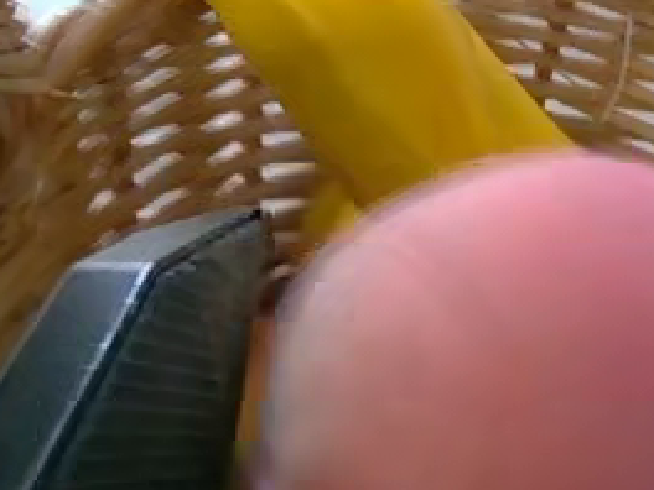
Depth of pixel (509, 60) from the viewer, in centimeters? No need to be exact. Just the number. 21
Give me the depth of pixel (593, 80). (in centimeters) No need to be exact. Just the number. 21
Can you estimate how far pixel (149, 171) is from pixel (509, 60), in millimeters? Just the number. 78
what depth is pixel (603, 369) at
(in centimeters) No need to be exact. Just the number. 8
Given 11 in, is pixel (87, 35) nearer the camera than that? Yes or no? Yes
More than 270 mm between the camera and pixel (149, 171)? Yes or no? No
